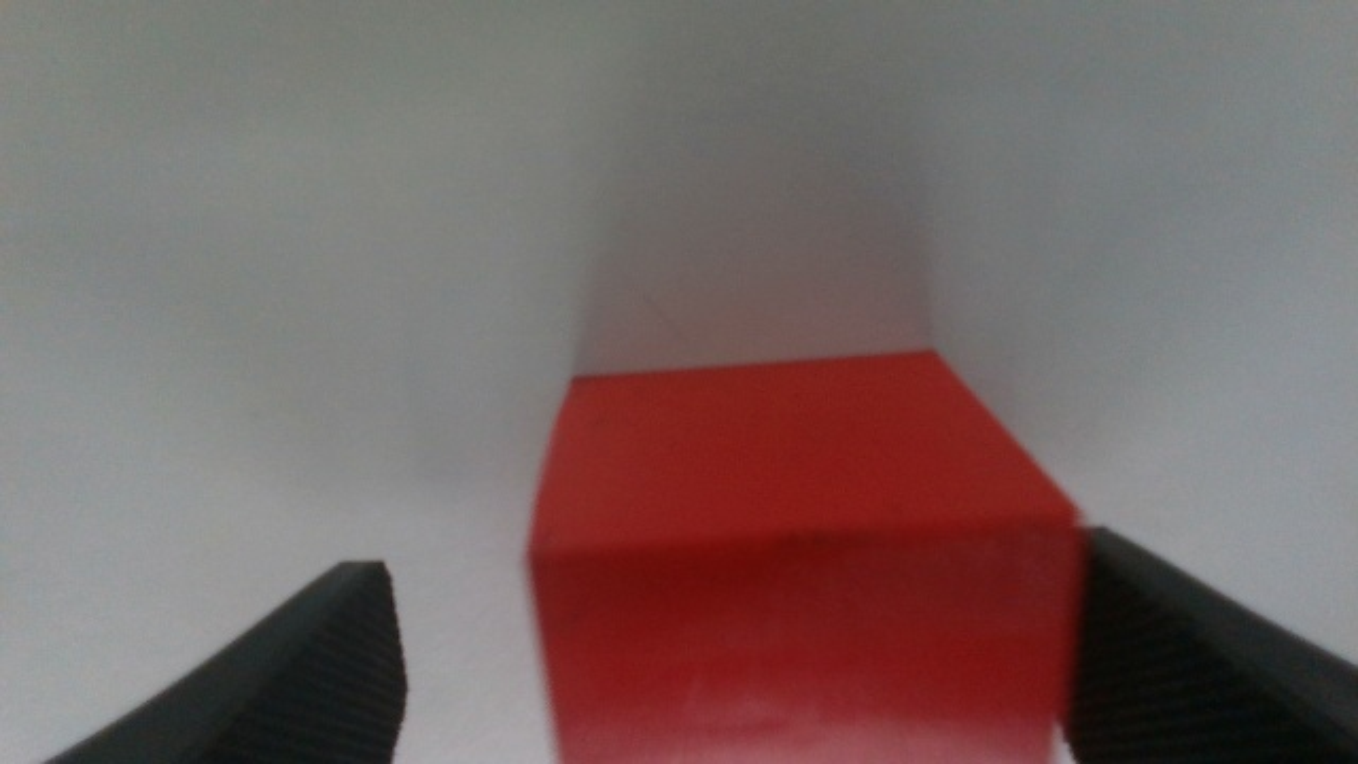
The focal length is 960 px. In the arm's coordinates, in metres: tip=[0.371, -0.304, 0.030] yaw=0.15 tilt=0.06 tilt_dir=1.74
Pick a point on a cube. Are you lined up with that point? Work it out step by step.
Cube: at (796, 552)
Going straight down, the gripper lands at: (719, 617)
Error right in the picture ≈ 0.007 m
Error up in the picture ≈ 0.021 m
Picture right, in the arm's axes = (cos(yaw), sin(yaw)) = (cos(0.15), sin(0.15)) = (0.989, 0.149)
Picture up, in the arm's axes = (-sin(yaw), cos(yaw)) = (-0.149, 0.989)
Move = error right * picture right + error up * picture up = 0.007 * (0.989, 0.149) + 0.021 * (-0.149, 0.989) = (0.004, 0.022) m
Goal = tip + move = (0.371, -0.304) + (0.004, 0.022) = (0.375, -0.282) m
Distance to move = sqrt(0.004^2 + 0.022^2) = 0.022 m
Lined up (within 0.02 m)? 0.022 >= 0.02, so no
